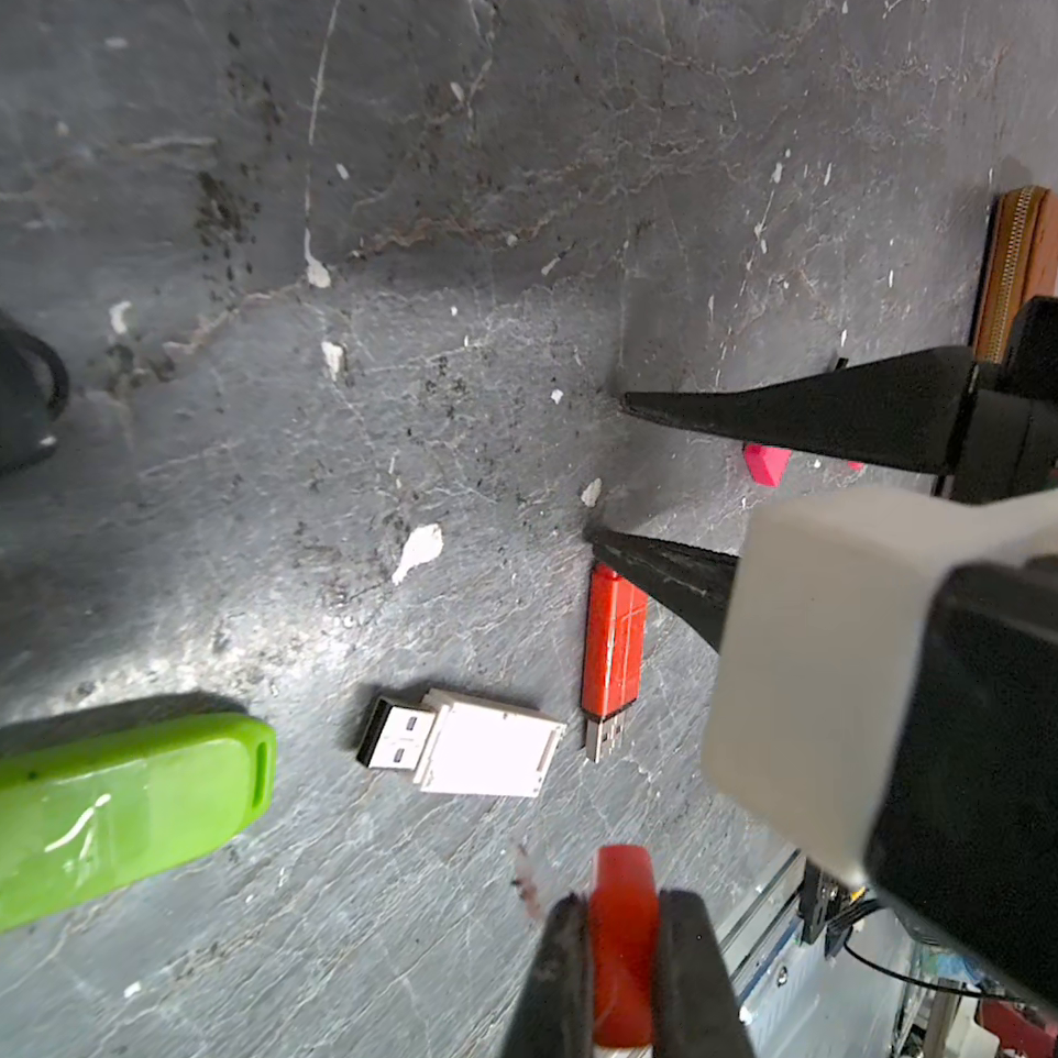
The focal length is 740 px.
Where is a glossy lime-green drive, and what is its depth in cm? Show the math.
Position in the image: (25, 835)
Edges: (67, 745), (102, 894)
Span in the image = √((102 - 67)² + (894 - 745)²) = 153 px
True span ≈ 2.0 cm
Depth = focal length × true span / span in the image = 740 × 2.0 / 153 = 9.7 cm
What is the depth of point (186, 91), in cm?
9.5
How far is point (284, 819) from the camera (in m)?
0.131
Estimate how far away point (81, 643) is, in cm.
9.9
